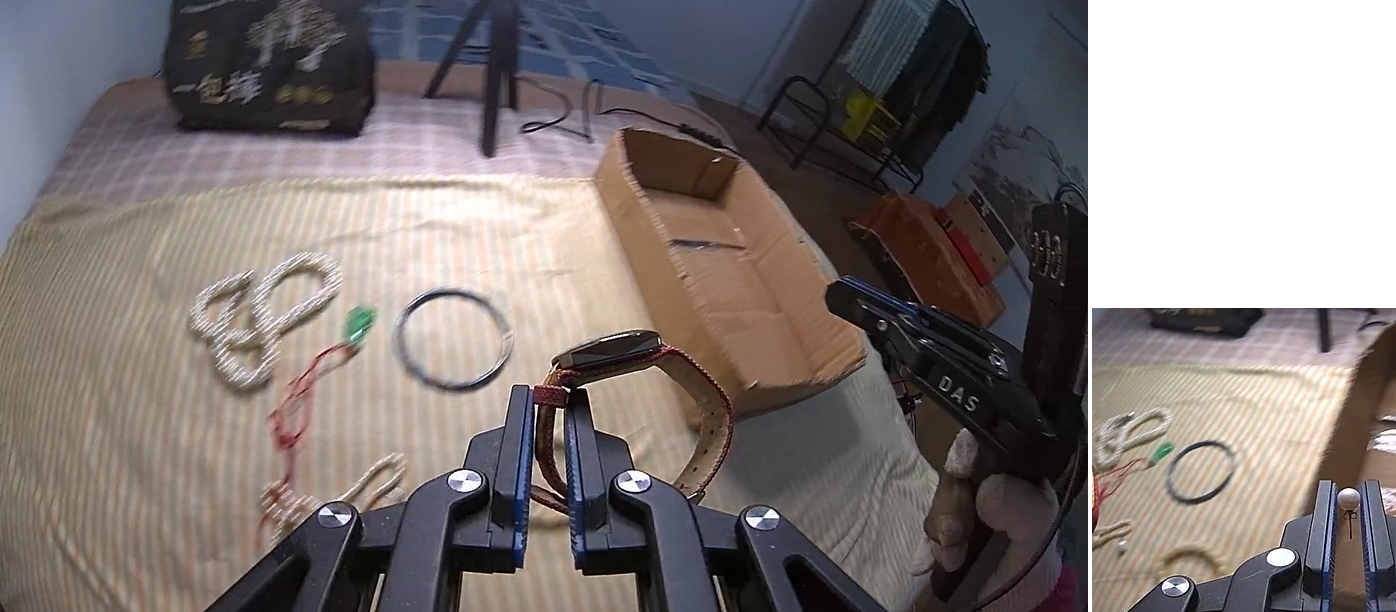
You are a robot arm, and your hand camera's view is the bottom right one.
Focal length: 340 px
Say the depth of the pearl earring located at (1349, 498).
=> Approx. 4.9 inches
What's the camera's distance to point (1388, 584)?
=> Approx. 2.8 inches
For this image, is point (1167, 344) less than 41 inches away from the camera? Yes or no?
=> Yes
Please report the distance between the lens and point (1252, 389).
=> Approx. 15.1 inches
